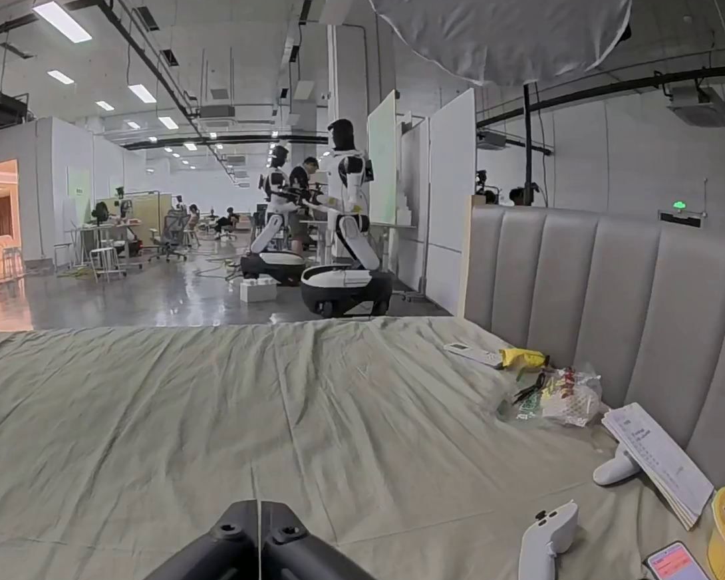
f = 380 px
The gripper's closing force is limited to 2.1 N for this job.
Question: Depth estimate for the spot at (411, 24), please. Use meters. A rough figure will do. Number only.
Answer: 1.1

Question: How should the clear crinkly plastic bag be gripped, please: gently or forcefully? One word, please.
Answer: Gently

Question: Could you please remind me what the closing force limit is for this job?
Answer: 2.1 N

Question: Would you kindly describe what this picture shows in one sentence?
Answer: A black gripper reaches over a bed with a greenish-grey sheet and a few small items along its right side, while wheeled humanoid robots and people are in a large open workspace behind it.

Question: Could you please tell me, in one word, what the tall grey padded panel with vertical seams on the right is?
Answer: Headboard

